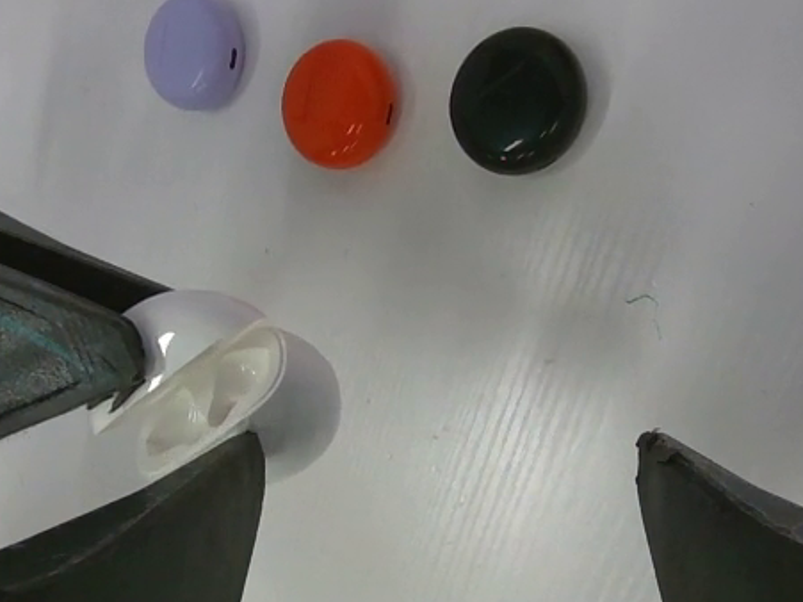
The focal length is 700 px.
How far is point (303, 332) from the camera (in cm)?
30.6
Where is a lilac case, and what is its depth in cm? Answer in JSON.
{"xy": [194, 50], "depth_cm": 29.6}
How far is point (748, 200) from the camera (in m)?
0.22
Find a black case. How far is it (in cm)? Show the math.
Location: (517, 100)
Opposite edges: (518, 27), (518, 173)
Apparent size = 173 − 27 = 146 px
True size ≈ 4.8 cm
Distance = focal length × true size / apparent size = 700 × 4.8 / 146 = 23.0 cm
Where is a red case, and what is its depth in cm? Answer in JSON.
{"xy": [340, 104], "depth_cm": 26.5}
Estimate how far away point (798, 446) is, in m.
0.22
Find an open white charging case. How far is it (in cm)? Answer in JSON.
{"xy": [209, 385], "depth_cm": 13.6}
